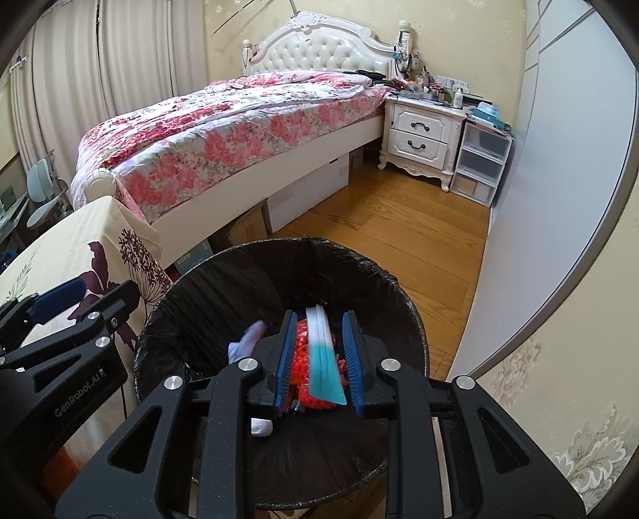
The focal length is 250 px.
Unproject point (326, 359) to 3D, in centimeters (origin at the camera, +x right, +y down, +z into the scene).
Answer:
(0.3, 4.9, 11.1)

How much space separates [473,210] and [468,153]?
365 millimetres

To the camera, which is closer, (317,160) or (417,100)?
(317,160)

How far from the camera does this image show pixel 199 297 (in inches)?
9.76

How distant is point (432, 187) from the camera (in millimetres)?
1496

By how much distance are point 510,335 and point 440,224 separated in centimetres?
96.3

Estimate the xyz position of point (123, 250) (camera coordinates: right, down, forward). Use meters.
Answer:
(-0.272, -0.009, 0.261)

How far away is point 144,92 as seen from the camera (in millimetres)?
1712

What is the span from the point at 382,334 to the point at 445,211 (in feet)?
4.231

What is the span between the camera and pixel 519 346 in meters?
0.283

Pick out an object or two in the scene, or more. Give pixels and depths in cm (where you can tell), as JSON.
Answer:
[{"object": "bin", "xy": [224, 272], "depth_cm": 27.0}, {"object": "flat white-and-teal tube", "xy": [321, 351], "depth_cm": 11.6}, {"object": "lilac rag", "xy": [248, 339]}, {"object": "red wrapper", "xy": [303, 359]}]

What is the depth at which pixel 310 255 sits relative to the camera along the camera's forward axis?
28.3cm

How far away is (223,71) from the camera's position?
2.326 meters

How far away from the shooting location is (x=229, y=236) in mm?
902

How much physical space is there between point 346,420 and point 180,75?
10.922ft

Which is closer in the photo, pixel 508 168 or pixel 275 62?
pixel 508 168

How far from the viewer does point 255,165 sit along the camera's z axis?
82.1cm

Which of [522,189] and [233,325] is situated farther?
[522,189]
